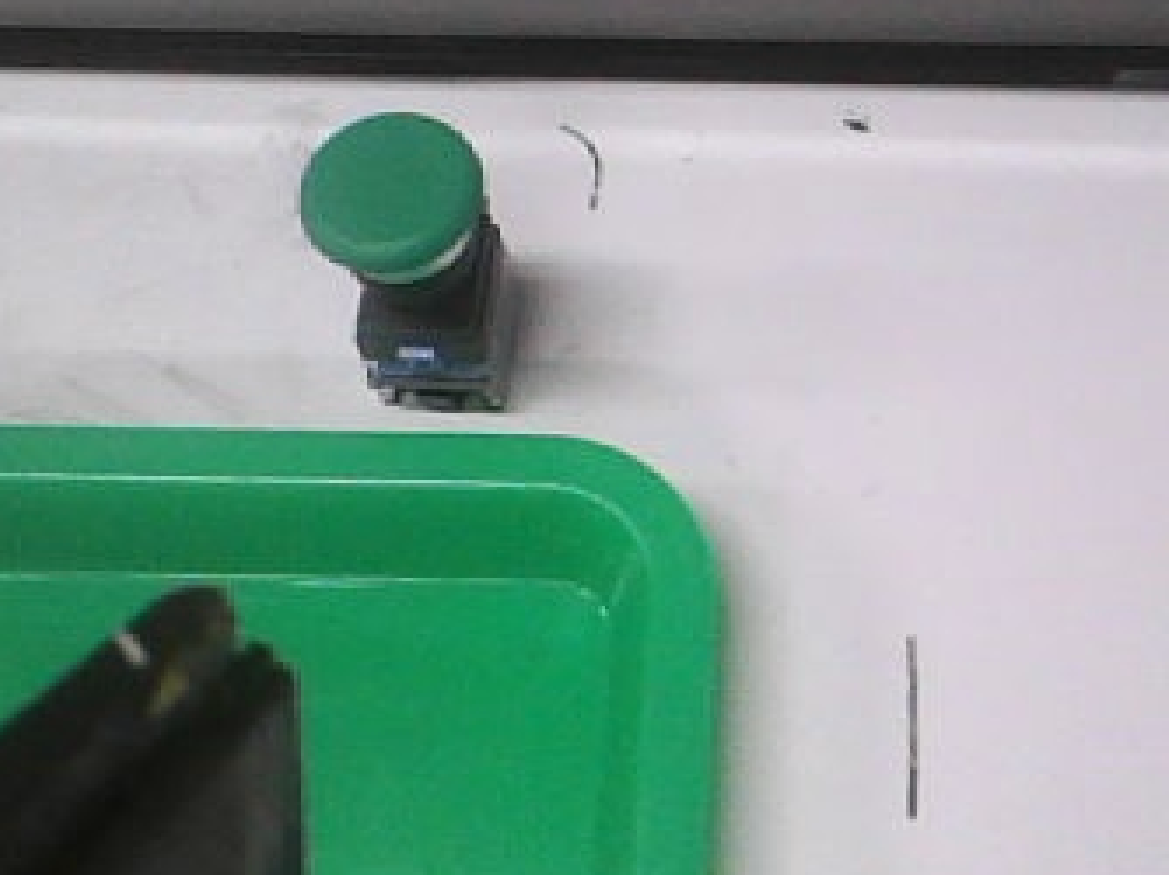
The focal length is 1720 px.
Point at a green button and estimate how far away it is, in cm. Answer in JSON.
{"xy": [393, 183], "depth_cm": 35.2}
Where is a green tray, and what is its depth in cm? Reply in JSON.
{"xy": [488, 603], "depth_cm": 38.1}
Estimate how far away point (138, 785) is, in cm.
9.2
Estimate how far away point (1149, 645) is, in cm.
37.6
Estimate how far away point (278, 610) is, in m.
0.381
